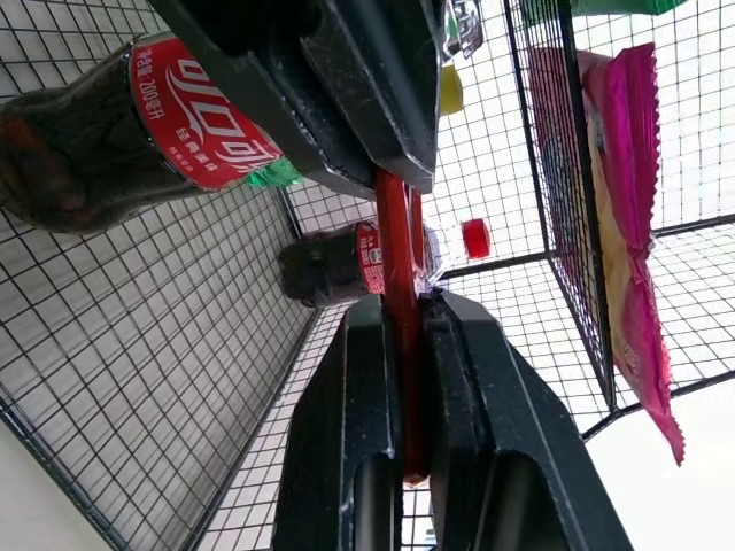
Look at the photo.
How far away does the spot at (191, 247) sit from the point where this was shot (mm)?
312mm
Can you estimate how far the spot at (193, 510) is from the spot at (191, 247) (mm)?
164mm
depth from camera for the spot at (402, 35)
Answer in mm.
65mm
